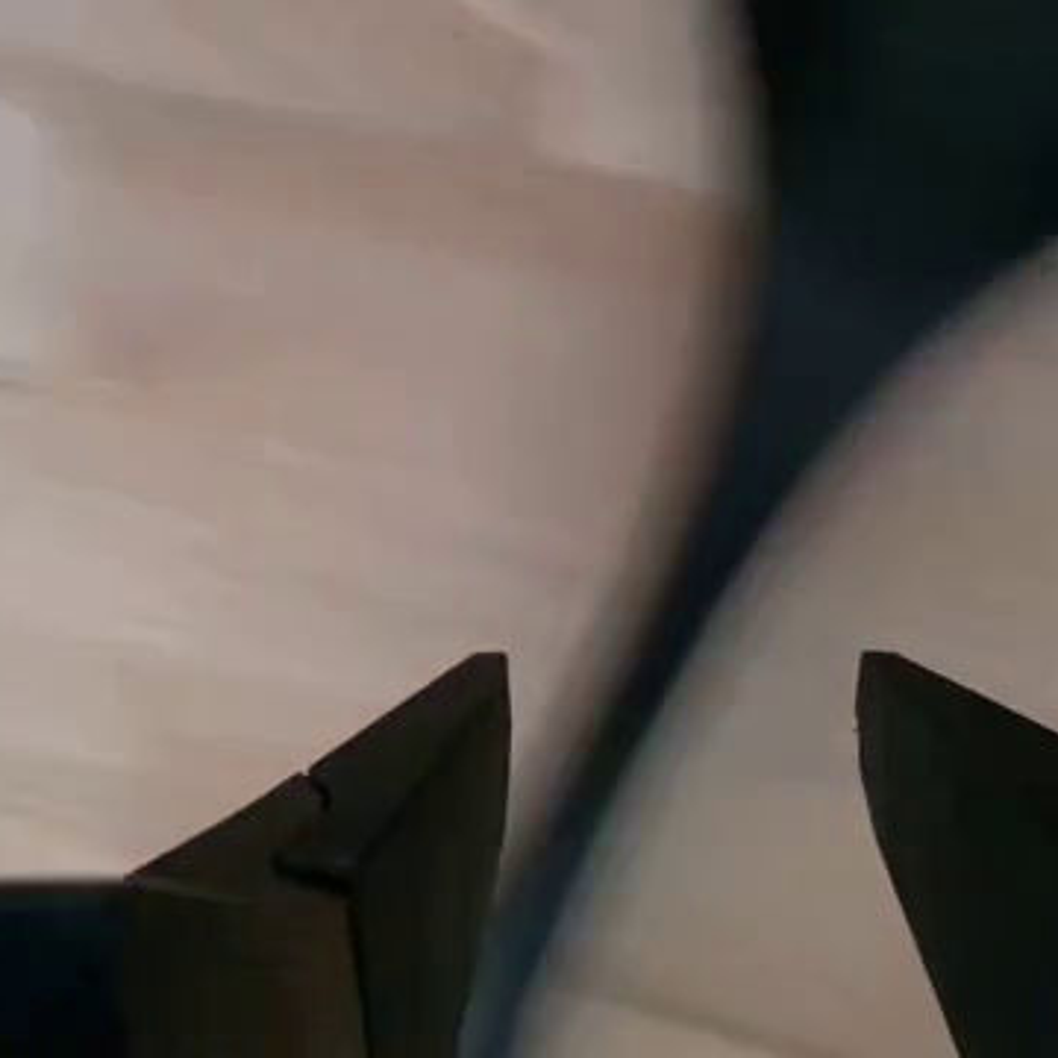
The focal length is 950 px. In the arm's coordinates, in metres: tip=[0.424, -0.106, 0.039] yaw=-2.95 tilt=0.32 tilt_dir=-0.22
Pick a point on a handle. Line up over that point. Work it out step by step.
Handle: at (668, 633)
Where the gripper would land: (747, 597)
Gap right in the image ≈ -0.013 m
Gap up in the image ≈ -0.007 m
Image right, in the arm's axes = (cos(yaw), sin(yaw)) = (cos(-2.95), sin(-2.95)) = (-0.982, -0.190)
Image up, in the arm's axes = (-sin(yaw), cos(yaw)) = (0.190, -0.982)
Move = gap right × image right + gap up × image up = -0.013 × (-0.982, -0.190) + (-0.007) × (0.190, -0.982) = (0.011, 0.009) m
New position = tip + move = (0.424, -0.106) + (0.011, 0.009) = (0.435, -0.097) m
Length of the move = √(0.011² + 0.009²) = 0.014 m
Lined up before the move (within 0.02 m)? 0.014 < 0.02, so yes
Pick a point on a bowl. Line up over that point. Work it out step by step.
Bowl: at (1035, 104)
Where the gripper would land: (747, 597)
Gap right in the image ≈ 0.036 m
Gap up in the image ≈ 0.071 m
Image right, in the arm's axes = (cos(yaw), sin(yaw)) = (cos(-2.95), sin(-2.95)) = (-0.982, -0.190)
Image up, in the arm's axes = (-sin(yaw), cos(yaw)) = (0.190, -0.982)
Move = gap right × image right + gap up × image up = 0.036 × (-0.982, -0.190) + 0.071 × (0.190, -0.982) = (-0.022, -0.077) m
New position = tip + move = (0.424, -0.106) + (-0.022, -0.077) = (0.402, -0.183) m
Length of the move = √((-0.022)² + (-0.077)²) = 0.080 m
Lined up before the move (within 0.02 m)? 0.080 ≥ 0.02, so no
